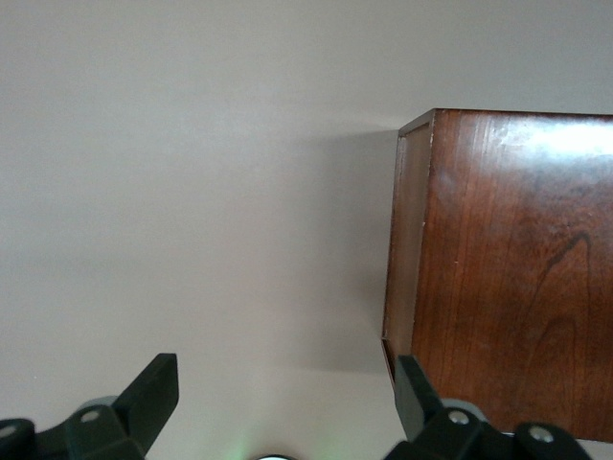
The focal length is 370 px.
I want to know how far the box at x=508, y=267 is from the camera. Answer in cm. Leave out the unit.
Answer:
37.6
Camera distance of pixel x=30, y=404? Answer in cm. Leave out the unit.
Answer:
69.2
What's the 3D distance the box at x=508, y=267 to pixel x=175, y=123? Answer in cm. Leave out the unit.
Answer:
50.8
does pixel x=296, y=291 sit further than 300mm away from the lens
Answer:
Yes
